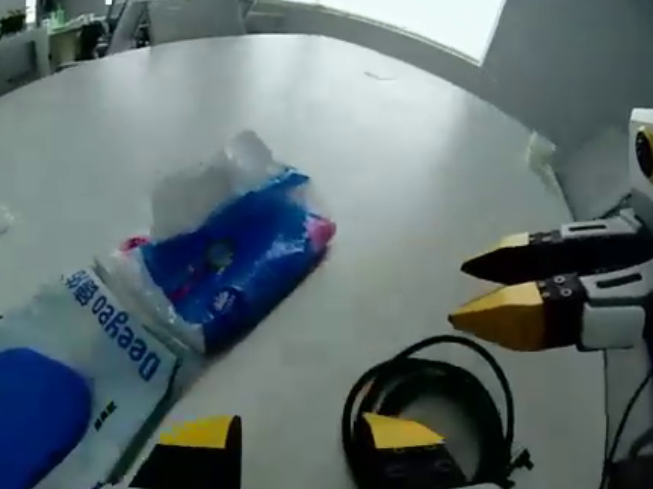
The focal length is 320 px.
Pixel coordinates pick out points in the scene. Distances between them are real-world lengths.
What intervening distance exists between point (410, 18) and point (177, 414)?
2301 mm

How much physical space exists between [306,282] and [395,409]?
0.106 meters

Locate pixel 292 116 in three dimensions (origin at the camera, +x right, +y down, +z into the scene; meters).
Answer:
(-0.046, -0.176, 0.416)

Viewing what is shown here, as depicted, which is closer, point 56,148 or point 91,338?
point 91,338

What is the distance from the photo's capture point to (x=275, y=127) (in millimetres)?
383

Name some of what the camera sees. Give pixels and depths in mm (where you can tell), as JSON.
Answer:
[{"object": "coiled black cable", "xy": [436, 405]}, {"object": "blue tissue pack", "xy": [232, 254], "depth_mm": 195}, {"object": "white table", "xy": [298, 94], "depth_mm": 483}]

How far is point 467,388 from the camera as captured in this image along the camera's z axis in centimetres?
18.6

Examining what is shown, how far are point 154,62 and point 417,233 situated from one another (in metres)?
0.680

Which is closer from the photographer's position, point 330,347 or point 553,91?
point 330,347

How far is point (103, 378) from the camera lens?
0.140m

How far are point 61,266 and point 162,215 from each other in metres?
0.134

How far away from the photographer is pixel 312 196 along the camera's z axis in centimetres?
29.7

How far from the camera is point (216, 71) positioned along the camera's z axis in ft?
1.733

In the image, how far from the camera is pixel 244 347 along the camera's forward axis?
18.3 cm

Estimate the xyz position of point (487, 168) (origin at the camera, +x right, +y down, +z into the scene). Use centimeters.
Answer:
(25.0, -12.2, 44.5)

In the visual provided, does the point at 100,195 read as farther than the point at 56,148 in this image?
No

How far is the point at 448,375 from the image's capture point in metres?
0.189

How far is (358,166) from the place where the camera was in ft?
1.153
